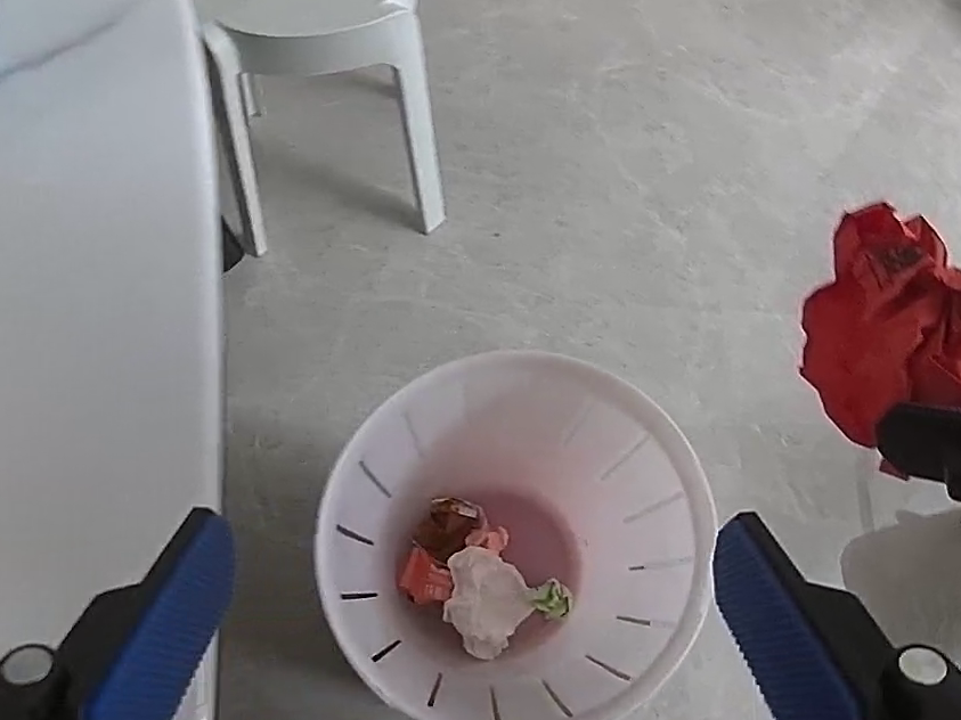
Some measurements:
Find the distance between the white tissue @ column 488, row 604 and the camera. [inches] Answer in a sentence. The z-distance from the camera to the white tissue @ column 488, row 604 is 23.6 inches.
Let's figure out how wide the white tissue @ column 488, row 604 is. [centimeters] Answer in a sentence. The true width of the white tissue @ column 488, row 604 is 7.8 centimeters.
